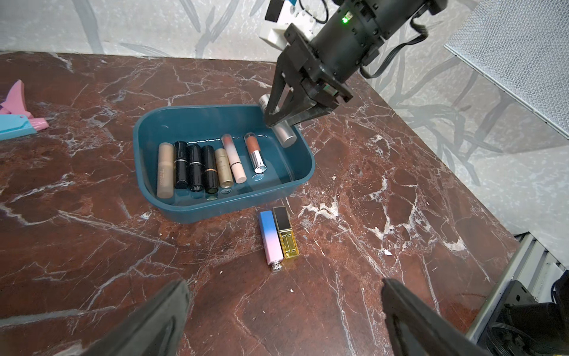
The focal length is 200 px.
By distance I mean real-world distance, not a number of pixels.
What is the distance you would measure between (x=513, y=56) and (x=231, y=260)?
74.4 centimetres

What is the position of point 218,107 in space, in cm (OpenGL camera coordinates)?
(-10.5, 10.7, -32.6)

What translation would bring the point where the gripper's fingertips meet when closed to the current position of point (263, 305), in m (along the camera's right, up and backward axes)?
(-0.025, -0.103, -0.159)

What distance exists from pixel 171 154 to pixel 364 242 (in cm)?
34.9

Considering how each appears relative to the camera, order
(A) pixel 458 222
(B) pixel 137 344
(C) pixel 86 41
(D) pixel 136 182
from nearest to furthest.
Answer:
(B) pixel 137 344 → (D) pixel 136 182 → (C) pixel 86 41 → (A) pixel 458 222

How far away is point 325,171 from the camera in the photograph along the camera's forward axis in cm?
42.0

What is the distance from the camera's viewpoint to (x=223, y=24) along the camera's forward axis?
501 mm

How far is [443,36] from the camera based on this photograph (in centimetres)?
59.2

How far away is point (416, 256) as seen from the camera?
1.221 feet

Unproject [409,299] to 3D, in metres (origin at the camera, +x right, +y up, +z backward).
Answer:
(0.048, -0.044, -0.076)

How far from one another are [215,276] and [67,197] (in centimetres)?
20.9

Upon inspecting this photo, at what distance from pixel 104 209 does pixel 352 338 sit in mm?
363

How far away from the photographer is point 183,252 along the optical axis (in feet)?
0.848

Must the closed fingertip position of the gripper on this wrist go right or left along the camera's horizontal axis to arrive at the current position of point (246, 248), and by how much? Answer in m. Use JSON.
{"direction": "left", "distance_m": 0.052}

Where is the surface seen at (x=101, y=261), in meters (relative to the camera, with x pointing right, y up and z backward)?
(-0.209, -0.091, -0.228)

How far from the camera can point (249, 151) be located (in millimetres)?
364

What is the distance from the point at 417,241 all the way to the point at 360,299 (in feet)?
0.605

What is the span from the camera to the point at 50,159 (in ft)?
0.884

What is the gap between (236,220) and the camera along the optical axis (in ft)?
1.000

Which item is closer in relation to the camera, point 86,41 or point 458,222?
point 86,41

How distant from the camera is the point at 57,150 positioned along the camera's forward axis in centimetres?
27.9

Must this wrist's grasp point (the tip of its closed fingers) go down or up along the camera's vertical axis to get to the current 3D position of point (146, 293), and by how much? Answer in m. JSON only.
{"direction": "down", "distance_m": 0.073}

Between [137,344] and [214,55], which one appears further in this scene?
[214,55]

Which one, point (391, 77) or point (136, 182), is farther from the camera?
point (391, 77)

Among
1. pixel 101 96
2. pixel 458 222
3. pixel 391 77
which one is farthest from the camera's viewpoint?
pixel 391 77

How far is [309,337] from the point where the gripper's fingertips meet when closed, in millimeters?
211

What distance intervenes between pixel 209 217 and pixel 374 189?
1.128 ft
